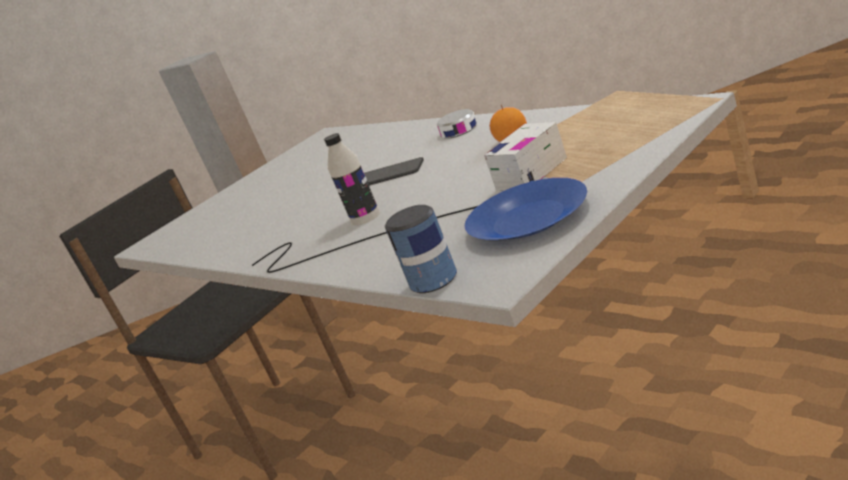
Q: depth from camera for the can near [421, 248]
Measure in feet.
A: 3.8 feet
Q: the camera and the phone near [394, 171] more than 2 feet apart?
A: yes
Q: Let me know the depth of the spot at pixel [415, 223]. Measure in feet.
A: 3.8 feet
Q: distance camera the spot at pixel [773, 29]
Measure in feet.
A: 13.0 feet
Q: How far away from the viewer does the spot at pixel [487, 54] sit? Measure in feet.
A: 12.5 feet
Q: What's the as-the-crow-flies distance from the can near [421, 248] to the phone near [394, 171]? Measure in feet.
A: 1.9 feet
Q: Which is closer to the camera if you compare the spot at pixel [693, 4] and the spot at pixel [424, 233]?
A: the spot at pixel [424, 233]
